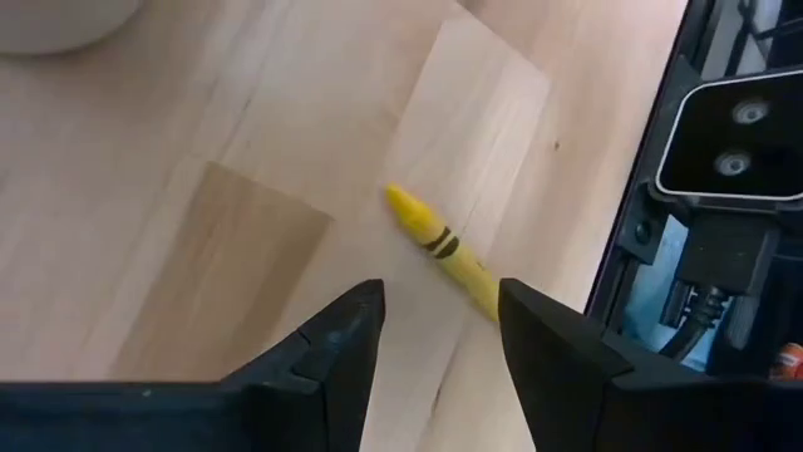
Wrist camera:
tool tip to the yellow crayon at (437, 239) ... 0.017m
